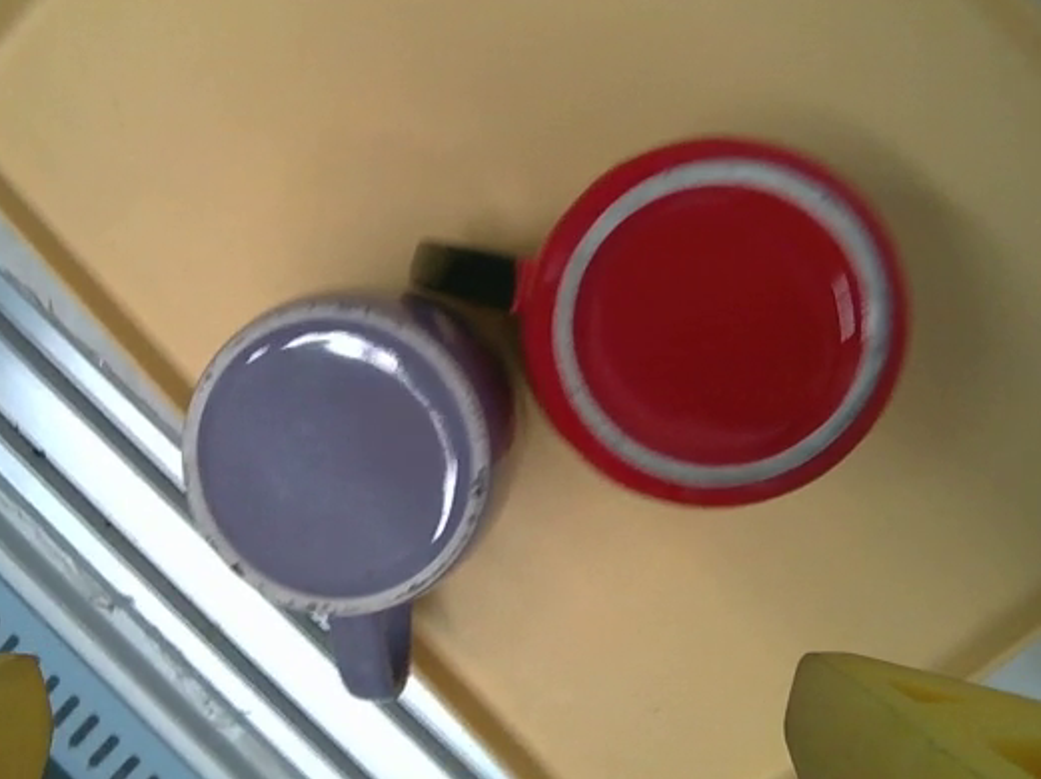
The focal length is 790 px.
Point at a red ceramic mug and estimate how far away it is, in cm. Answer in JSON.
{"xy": [710, 318], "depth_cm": 16.8}
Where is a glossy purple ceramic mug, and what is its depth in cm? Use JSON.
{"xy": [340, 452], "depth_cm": 18.3}
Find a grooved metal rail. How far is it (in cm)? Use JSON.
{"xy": [14, 488], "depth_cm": 29.3}
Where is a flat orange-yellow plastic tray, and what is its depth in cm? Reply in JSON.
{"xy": [274, 88], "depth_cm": 26.2}
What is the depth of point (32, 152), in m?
0.277
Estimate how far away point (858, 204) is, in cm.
16.1
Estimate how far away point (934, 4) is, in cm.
22.9
